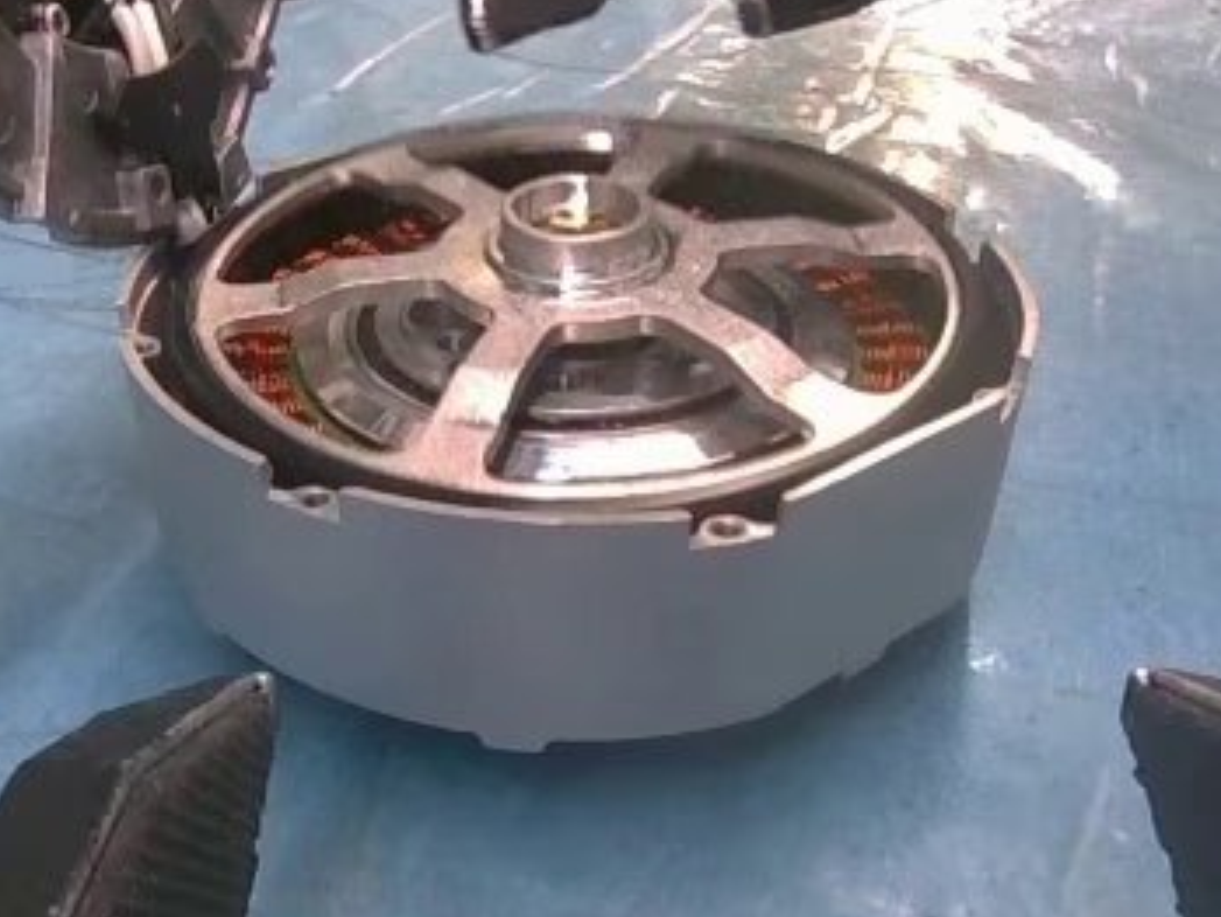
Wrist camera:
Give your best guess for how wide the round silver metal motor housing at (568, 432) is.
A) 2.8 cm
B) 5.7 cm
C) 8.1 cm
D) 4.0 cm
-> C) 8.1 cm
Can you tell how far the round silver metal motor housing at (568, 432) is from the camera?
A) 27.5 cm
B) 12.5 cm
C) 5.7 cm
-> B) 12.5 cm
